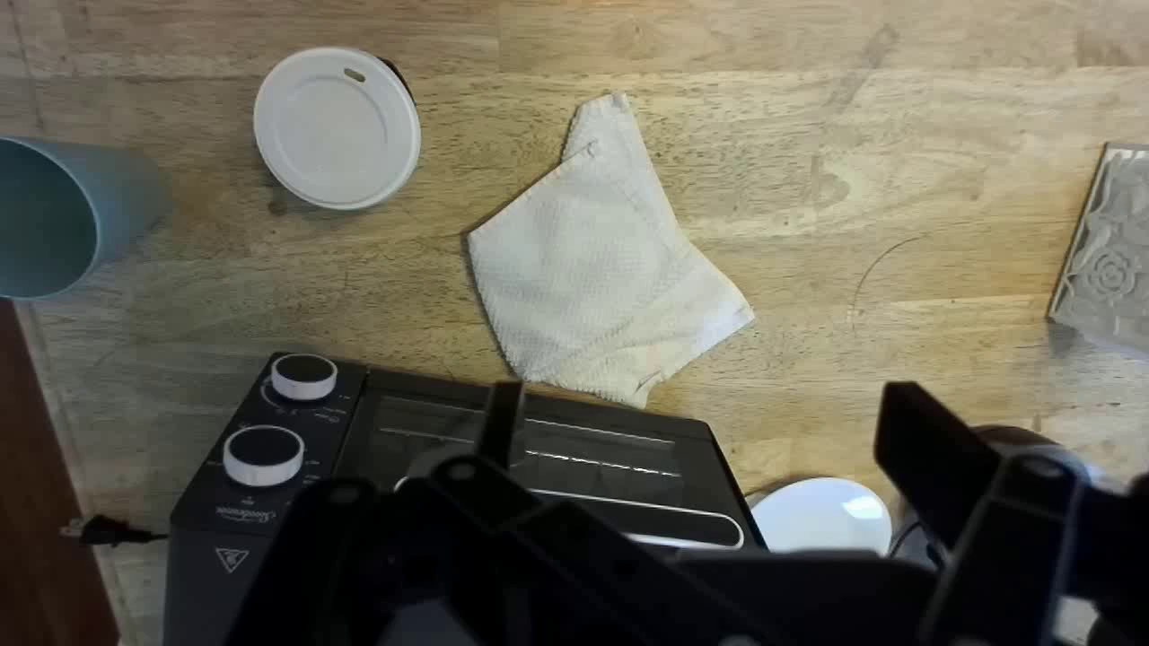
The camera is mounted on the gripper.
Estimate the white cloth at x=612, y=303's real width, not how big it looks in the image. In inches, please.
6.6 inches
